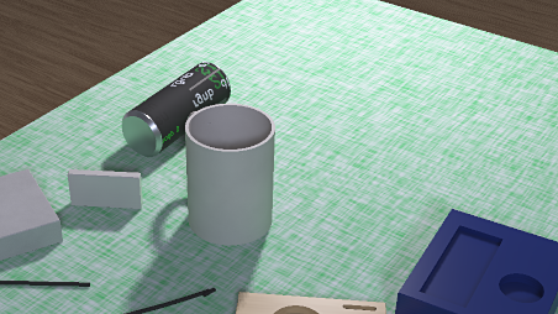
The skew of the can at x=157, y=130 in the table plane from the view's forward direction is 31 deg.
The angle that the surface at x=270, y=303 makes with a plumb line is 90 deg.
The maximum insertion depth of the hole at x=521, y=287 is 0.9 cm.
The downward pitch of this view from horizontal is 34 deg.
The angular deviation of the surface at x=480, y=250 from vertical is 90 deg.
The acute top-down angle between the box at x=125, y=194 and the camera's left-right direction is 3 deg.
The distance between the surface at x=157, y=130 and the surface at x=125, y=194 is 8.7 cm.
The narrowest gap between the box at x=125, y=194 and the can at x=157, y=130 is 6.9 cm.
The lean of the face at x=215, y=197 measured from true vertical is 0 deg.
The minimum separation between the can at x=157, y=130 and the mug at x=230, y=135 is 4.4 cm.
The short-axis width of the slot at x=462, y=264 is 3.8 cm.
